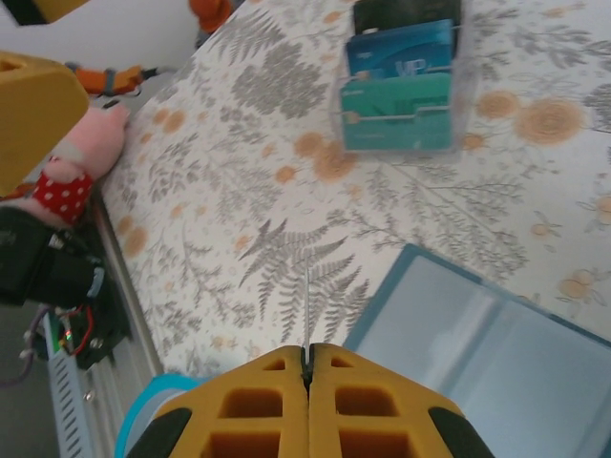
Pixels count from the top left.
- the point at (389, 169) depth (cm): 32.8
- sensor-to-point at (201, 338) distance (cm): 34.8
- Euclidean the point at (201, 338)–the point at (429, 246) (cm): 21.8
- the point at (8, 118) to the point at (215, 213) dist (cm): 30.9
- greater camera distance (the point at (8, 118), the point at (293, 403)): point at (8, 118)
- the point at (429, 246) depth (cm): 28.3
